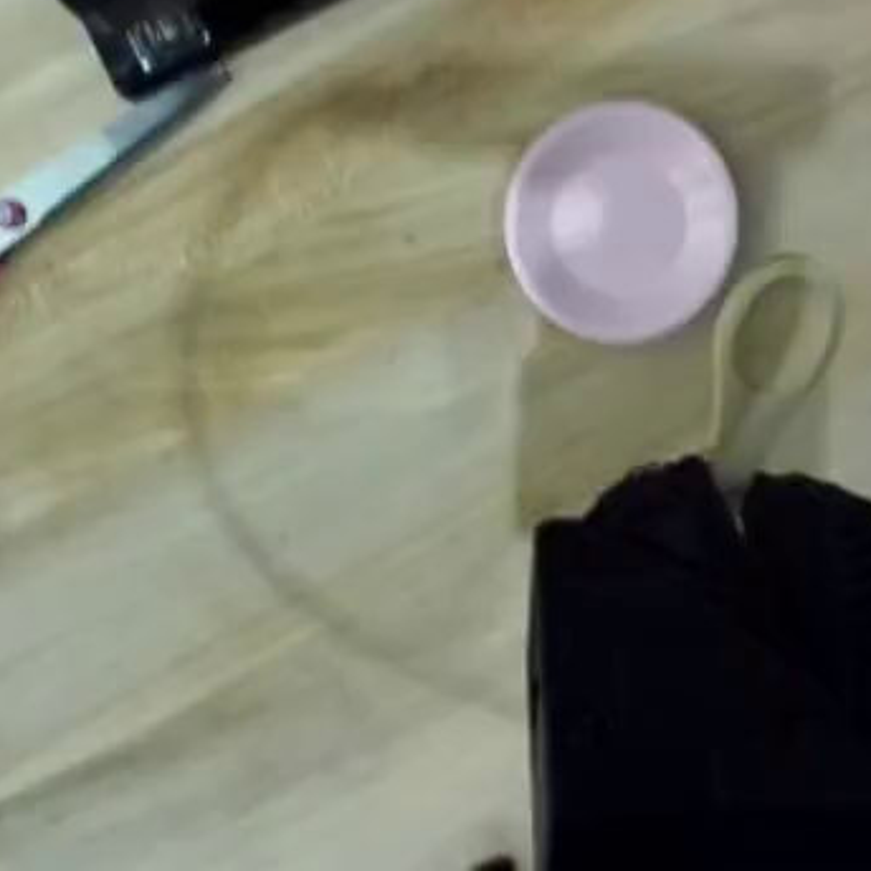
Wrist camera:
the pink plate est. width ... 7.9 centimetres
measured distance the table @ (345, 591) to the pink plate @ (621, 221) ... 16.9 centimetres
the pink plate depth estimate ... 31.9 centimetres
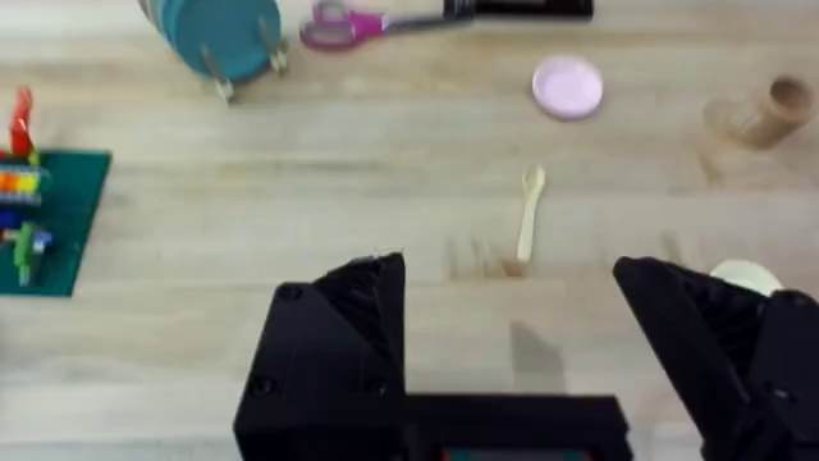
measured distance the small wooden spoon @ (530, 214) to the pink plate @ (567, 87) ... 16.5 centimetres
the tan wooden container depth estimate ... 46.6 centimetres
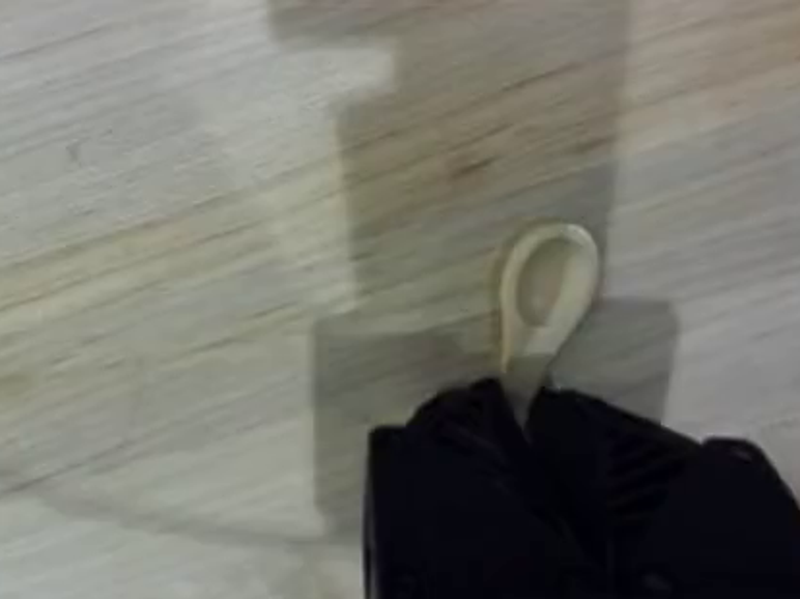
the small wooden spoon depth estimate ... 19.6 centimetres
